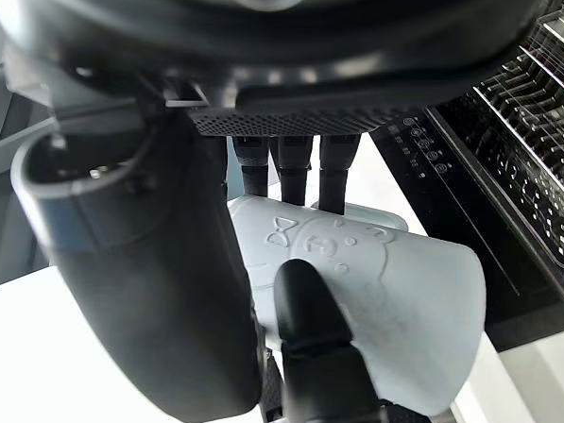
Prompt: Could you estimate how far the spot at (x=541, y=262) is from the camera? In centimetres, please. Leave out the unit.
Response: 32.8

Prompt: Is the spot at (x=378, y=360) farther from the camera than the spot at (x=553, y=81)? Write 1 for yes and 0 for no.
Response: 0

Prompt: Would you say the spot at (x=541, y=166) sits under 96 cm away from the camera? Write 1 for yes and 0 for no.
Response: 1

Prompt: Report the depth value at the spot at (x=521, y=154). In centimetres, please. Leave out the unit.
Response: 40.2

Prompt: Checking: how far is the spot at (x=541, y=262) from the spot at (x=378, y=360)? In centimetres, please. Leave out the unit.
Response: 35.7

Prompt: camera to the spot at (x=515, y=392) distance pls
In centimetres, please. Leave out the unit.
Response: 25.9

